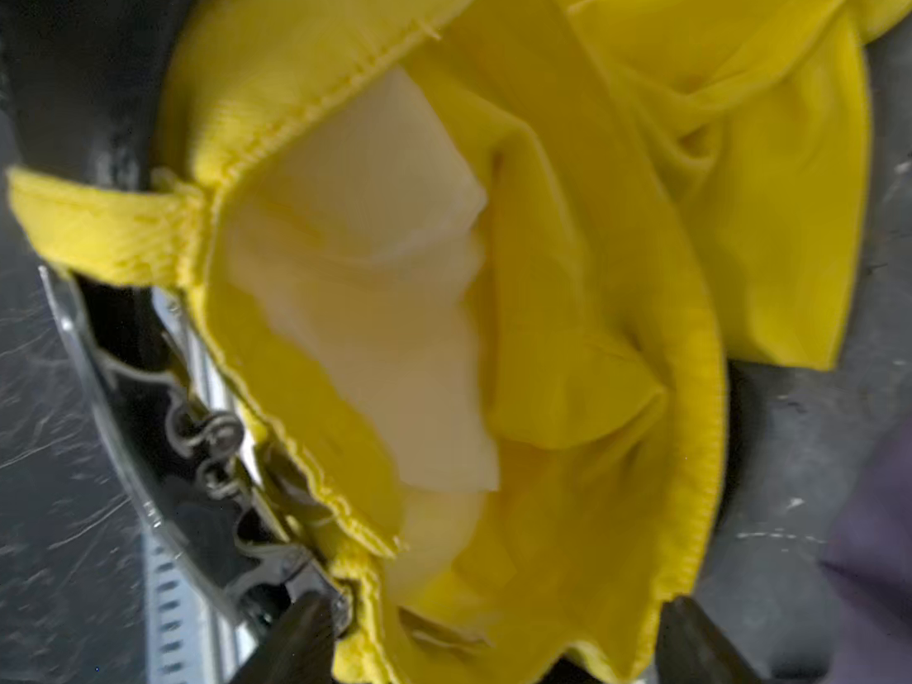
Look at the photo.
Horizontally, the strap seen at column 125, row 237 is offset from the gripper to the left.
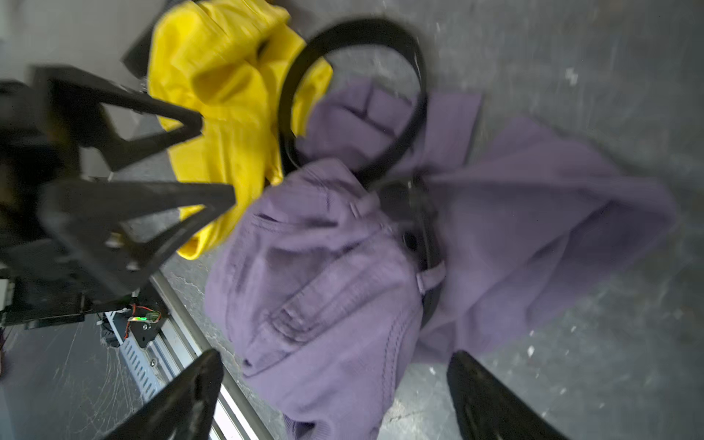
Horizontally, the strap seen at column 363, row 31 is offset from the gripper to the right.
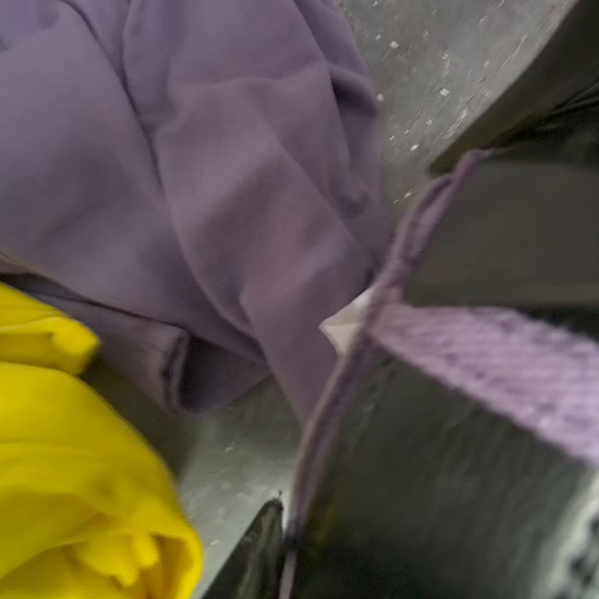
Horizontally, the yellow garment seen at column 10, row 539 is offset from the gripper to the left.
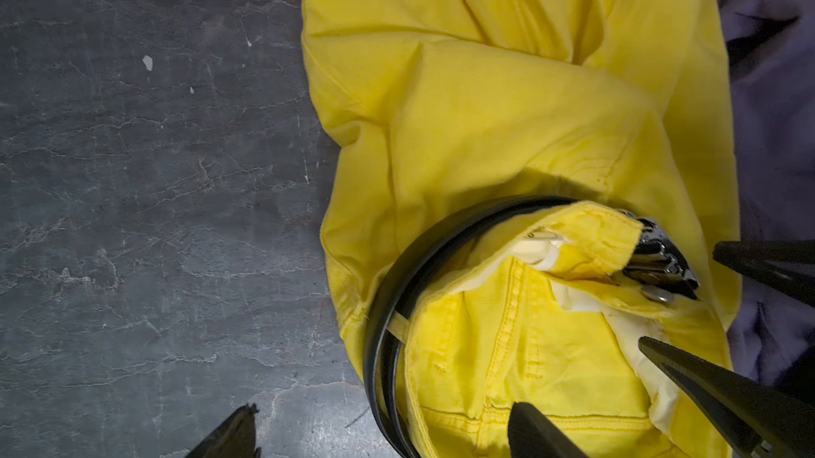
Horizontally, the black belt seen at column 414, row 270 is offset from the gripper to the right.
